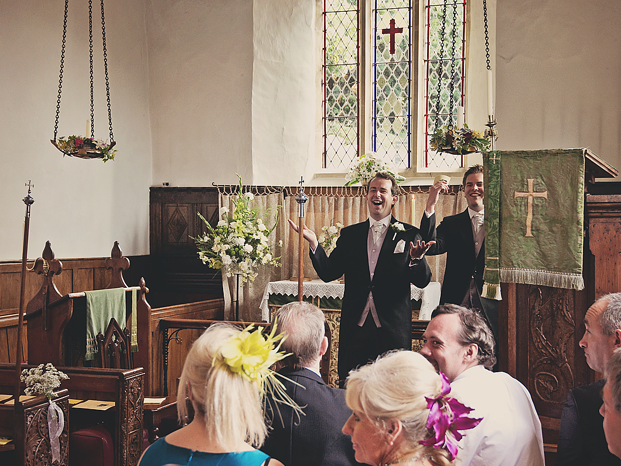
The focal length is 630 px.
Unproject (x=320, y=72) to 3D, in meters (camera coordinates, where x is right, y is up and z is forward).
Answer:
(0.13, 2.06, 8.21)

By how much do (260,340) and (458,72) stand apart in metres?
6.55

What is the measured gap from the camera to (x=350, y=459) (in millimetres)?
2138

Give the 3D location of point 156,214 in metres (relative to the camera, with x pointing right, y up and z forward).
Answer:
(-1.94, 0.23, 8.08)

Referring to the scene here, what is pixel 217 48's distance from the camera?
799 centimetres

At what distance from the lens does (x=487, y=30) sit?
23.7 ft

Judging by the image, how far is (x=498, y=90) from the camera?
6646 mm

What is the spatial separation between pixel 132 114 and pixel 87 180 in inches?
46.8

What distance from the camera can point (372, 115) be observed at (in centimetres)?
800

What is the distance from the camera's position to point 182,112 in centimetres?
807

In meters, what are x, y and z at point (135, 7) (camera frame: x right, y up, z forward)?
(-2.16, 2.79, 7.99)

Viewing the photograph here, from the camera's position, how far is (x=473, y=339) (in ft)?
7.58

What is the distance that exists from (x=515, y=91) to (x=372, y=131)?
6.48 ft

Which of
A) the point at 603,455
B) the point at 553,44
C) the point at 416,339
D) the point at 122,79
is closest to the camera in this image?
the point at 603,455

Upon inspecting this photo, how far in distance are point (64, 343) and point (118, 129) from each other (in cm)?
357

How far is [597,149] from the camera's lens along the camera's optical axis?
6191 millimetres

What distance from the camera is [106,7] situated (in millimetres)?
7426

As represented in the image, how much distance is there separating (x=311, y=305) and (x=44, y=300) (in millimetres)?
2739

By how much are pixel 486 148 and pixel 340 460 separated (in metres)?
3.62

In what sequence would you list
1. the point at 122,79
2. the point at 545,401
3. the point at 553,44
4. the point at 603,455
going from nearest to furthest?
1. the point at 603,455
2. the point at 545,401
3. the point at 553,44
4. the point at 122,79

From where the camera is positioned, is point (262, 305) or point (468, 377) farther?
point (262, 305)

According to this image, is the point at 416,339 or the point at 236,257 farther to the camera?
the point at 236,257

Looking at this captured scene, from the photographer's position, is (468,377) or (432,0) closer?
(468,377)
